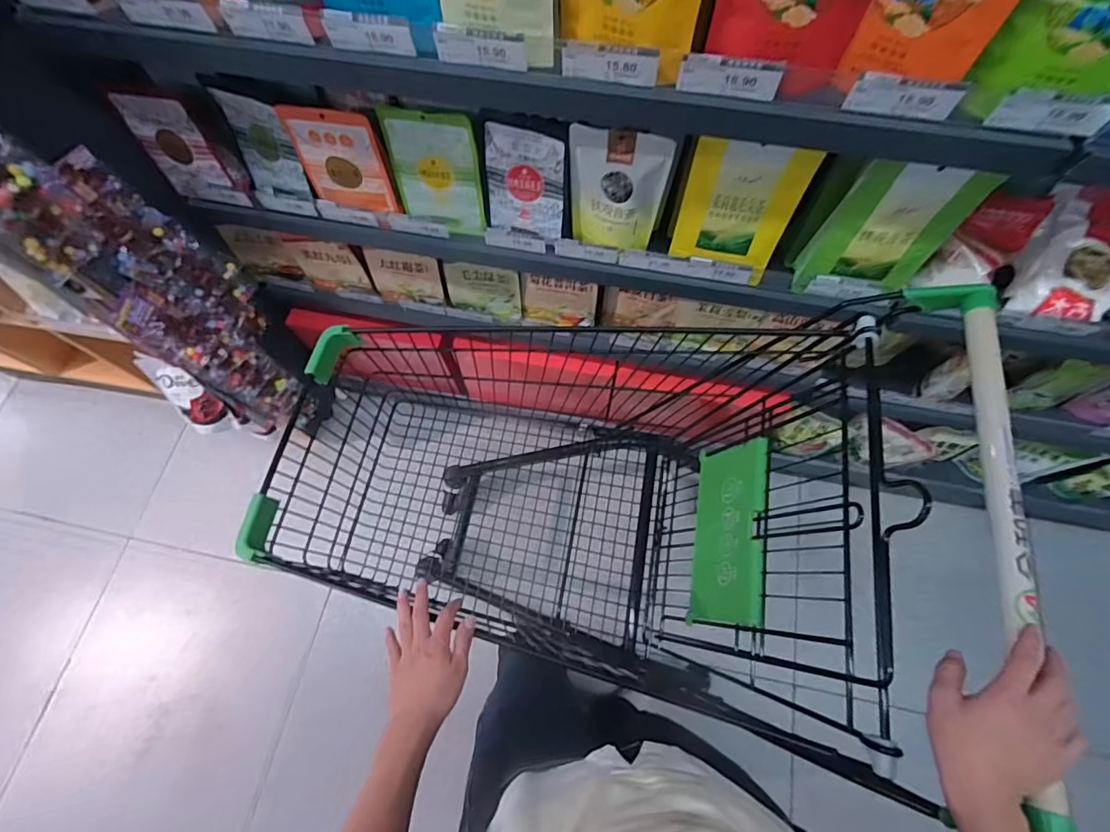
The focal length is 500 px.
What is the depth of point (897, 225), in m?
0.640
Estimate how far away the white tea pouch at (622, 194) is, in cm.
70.8
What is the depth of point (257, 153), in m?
0.768
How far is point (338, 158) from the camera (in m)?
0.725
